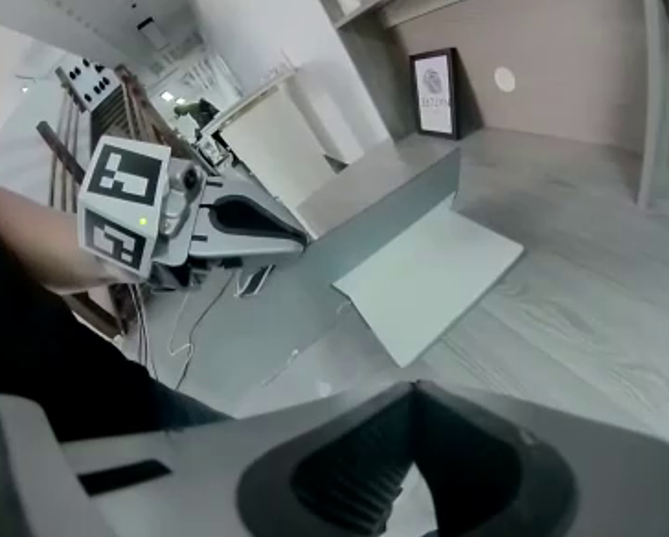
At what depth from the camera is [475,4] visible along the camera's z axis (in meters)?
0.312

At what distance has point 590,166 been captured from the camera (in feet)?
0.928

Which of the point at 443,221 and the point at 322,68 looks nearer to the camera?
the point at 443,221

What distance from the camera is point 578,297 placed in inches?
8.40

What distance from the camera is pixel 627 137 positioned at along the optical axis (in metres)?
0.237

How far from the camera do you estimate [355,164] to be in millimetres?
758

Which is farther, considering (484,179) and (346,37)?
(346,37)

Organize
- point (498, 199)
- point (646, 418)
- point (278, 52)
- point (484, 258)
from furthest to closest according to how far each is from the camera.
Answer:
point (278, 52), point (498, 199), point (484, 258), point (646, 418)

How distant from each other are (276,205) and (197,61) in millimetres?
6134

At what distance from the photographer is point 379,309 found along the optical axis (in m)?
0.366

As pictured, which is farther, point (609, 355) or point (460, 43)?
point (460, 43)

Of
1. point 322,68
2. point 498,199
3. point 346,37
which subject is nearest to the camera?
point 498,199

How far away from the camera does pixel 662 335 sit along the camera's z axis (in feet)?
0.444

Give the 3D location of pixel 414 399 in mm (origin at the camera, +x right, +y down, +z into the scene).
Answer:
(28, 51, 97)

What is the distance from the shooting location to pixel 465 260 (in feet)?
1.076

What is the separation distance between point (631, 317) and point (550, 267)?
10.6cm

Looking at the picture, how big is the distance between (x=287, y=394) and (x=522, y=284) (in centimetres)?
93.1

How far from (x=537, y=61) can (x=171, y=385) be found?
78.35 inches

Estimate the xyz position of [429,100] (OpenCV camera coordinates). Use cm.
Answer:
(20.6, -40.3, 56.3)

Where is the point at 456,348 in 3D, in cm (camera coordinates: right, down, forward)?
(12.8, 9.0, 27.5)

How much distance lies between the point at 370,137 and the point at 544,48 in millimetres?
926

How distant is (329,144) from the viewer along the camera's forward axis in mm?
1808

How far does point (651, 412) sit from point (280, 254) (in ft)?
1.171
